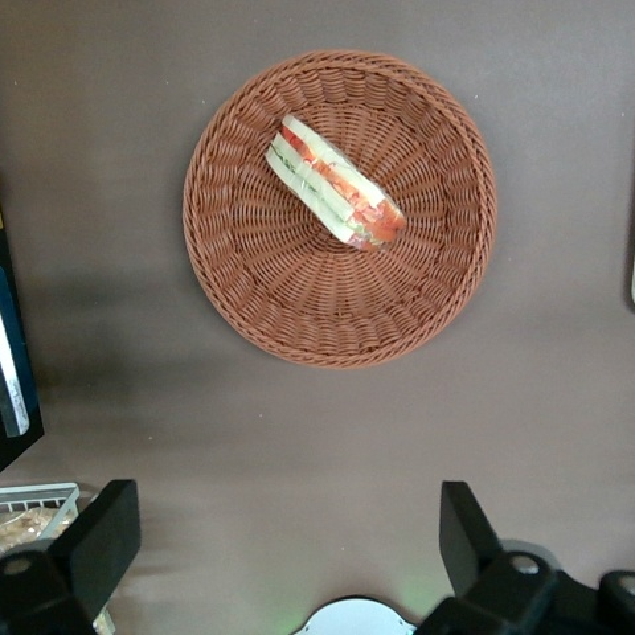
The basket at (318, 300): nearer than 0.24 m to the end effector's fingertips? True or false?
False.
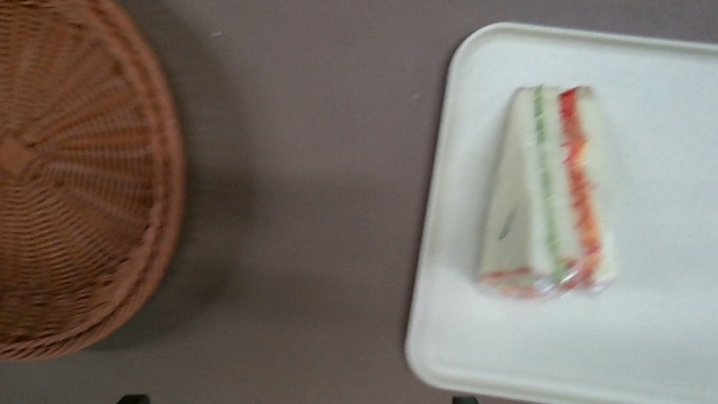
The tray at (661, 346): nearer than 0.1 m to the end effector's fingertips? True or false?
False.
